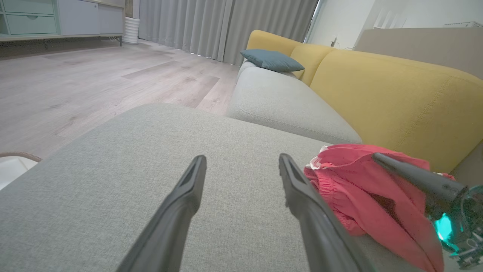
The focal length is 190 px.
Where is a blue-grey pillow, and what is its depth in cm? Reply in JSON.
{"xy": [272, 61], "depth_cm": 164.9}
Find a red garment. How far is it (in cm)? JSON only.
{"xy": [376, 202], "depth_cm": 22.1}
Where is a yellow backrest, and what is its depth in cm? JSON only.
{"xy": [408, 102], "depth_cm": 63.1}
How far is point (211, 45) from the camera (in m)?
3.495
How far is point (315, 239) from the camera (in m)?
0.063
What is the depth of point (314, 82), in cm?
155.3
